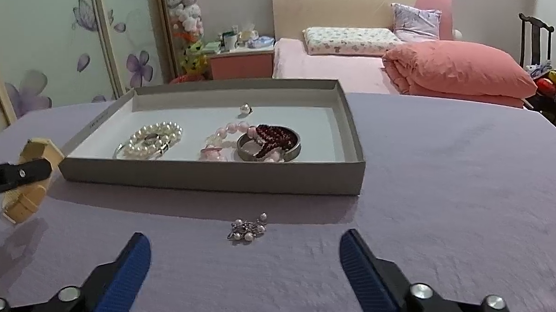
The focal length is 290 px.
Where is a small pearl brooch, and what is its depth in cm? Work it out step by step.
Location: (249, 227)
Opposite edges: (227, 235), (265, 225)
Span in the image = √((265 − 227)² + (235 − 225)²) = 39 px
True span ≈ 3.0 cm
Depth = focal length × true span ÷ span in the image = 290 × 3.0 ÷ 39 = 22.3 cm
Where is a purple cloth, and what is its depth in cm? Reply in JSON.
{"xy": [455, 229], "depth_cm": 18.2}
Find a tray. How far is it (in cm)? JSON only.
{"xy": [219, 178], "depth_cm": 24.3}
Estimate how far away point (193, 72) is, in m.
2.13
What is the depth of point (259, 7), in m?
1.99
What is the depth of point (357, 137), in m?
0.25
